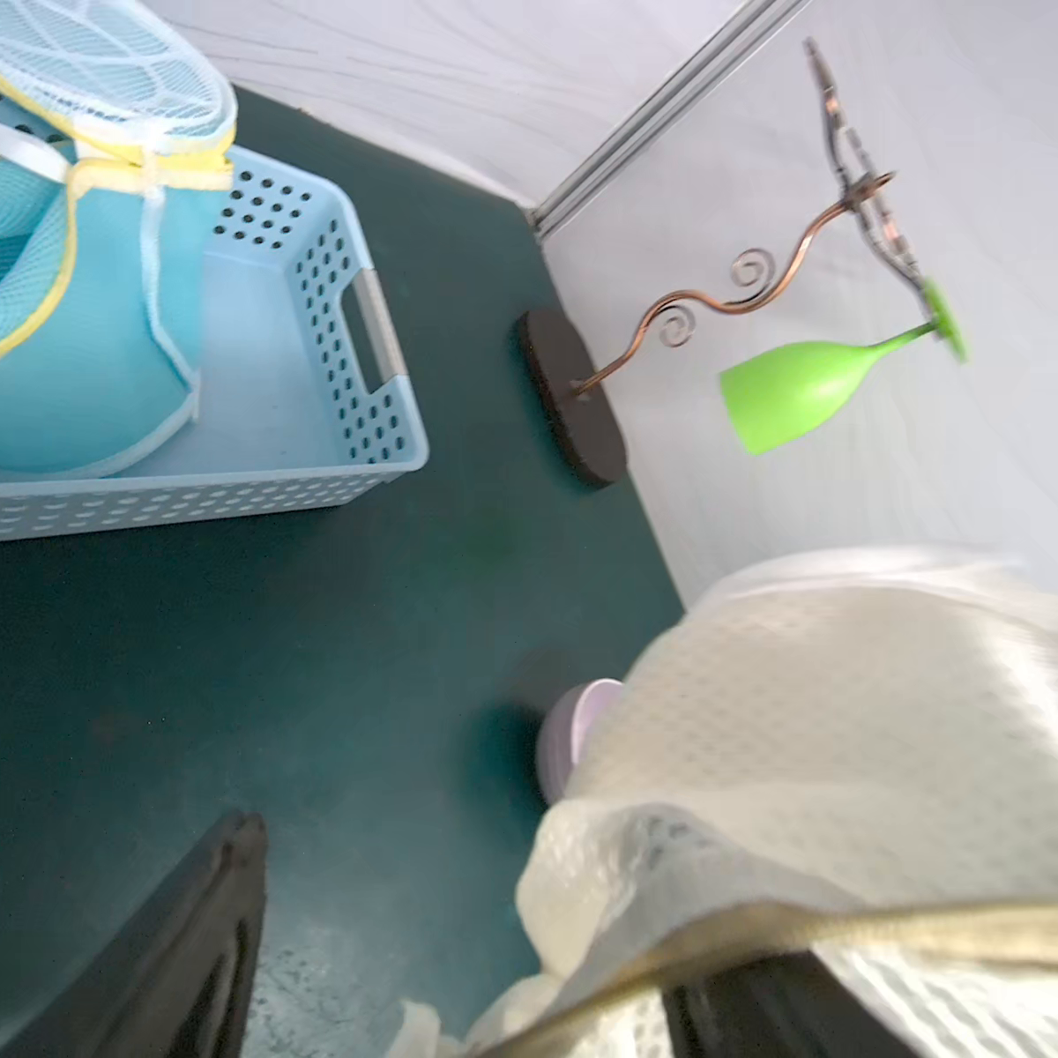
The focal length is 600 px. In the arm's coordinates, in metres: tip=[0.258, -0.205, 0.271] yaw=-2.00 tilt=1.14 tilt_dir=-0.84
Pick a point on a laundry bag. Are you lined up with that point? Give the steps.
Laundry bag: pixel (51, 258)
Where the gripper would land if it went straight down: (75, 866)
Error right in the picture ≈ -0.089 m
Error up in the picture ≈ 0.213 m
Picture right, in the arm's axes = (cos(yaw), sin(yaw)) = (cos(-2.00), sin(-2.00)) = (-0.416, -0.909)
Picture up, in the arm's axes = (-sin(yaw), cos(yaw)) = (0.909, -0.416)
Move = error right × picture right + error up × picture up = -0.089 × (-0.416, -0.909) + 0.213 × (0.909, -0.416) = (0.231, -0.008) m
New position = tip + move = (0.258, -0.205) + (0.231, -0.008) = (0.489, -0.213) m
Distance to move = √(0.231² + (-0.008)²) = 0.231 m
Lined up (within 0.02 m)? 0.231 ≥ 0.02, so no
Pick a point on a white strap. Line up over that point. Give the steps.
White strap: pixel (4, 141)
Where the gripper would land if it went straight down: (75, 866)
Error right in the picture ≈ -0.119 m
Error up in the picture ≈ 0.256 m
Picture right, in the arm's axes = (cos(yaw), sin(yaw)) = (cos(-2.00), sin(-2.00)) = (-0.416, -0.909)
Picture up, in the arm's axes = (-sin(yaw), cos(yaw)) = (0.909, -0.416)
Move = error right × picture right + error up × picture up = -0.119 × (-0.416, -0.909) + 0.256 × (0.909, -0.416) = (0.282, 0.002) m
New position = tip + move = (0.258, -0.205) + (0.282, 0.002) = (0.540, -0.203) m
Distance to move = √(0.282² + 0.002²) = 0.282 m
Already lined up (within 0.02 m)? 0.282 ≥ 0.02, so no
